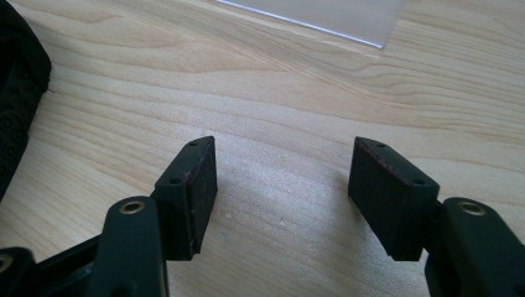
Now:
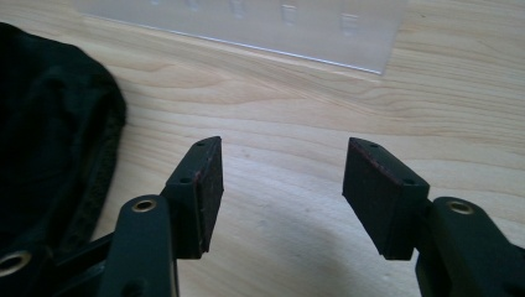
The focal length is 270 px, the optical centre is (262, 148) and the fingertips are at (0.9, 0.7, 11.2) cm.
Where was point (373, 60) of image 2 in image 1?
[374, 30]
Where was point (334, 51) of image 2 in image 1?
[328, 15]
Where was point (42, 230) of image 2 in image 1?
out of view
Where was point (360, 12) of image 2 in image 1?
out of view
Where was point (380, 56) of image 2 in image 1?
[383, 27]
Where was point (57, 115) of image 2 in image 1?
out of view
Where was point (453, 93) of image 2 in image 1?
[465, 78]
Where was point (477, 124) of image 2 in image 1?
[492, 118]
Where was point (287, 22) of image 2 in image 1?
out of view
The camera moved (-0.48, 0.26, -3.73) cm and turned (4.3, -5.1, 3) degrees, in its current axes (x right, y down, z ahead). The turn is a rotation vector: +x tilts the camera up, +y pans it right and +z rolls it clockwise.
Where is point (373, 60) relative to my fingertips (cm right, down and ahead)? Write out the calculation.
In image 1: (374, 30)
Lens distortion: small
With the camera's turn undone = (374, 30) rotated by (-4.3, 5.1, -3) degrees = (393, 43)
Shift in x = 393 - 373 = 20 px
Pixels from centre = 393 - 262 = 131 px
Depth = (focal length * move right - pixels from centre * move ahead) / shift = (270 * (-0.48) - 131 * (-3.73)) / 20 = (-129.6 - (-488.63)) / 20 = 359.03 / 20 = 18.0 cm
Right of the camera = (x - centre x) * depth / focal length = (373 - 262) * 18.0 / 270 = 7.4 cm
Down from the camera = (y - centre y) * depth / focal length = (60 - 148) * 18.0 / 270 = -5.9 cm
Offset = (right, down, depth) - fingertips = (7.4, -5.9, 18.0) - (0.9, 0.7, 11.2) = (6.5, -6.6, 6.8) cm
Would the fingertips close on that exact spot? no
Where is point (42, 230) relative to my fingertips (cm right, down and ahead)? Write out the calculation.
In image 1: out of view, so can't triangulate
Depth: about 11.6 cm
Right of the camera = (x - centre x) * depth / focal length = (42 - 262) * 11.6 / 270 = -9.5 cm
Down from the camera = (y - centre y) * depth / focal length = (230 - 148) * 11.6 / 270 = 3.5 cm
Offset = (right, down, depth) - fingertips = (-9.5, 3.5, 11.6) - (0.9, 0.7, 11.2) = (-10.4, 2.8, 0.4) cm
Would the fingertips close on that exact spot? no
